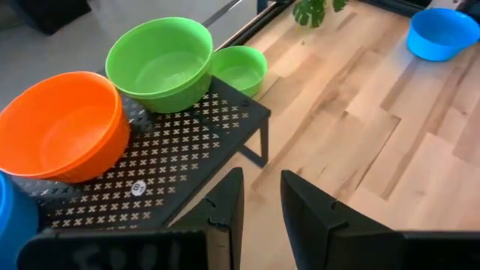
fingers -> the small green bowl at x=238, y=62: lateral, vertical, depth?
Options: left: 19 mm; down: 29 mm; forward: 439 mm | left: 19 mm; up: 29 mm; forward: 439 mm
left: 19 mm; up: 29 mm; forward: 439 mm
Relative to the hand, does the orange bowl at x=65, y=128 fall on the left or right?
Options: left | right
left
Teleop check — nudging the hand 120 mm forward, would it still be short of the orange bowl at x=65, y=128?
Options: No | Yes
Yes
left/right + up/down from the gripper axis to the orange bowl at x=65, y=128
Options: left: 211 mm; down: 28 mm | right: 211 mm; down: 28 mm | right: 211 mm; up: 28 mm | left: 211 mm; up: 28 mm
left: 211 mm; down: 28 mm
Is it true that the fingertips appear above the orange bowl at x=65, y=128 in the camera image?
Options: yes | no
no
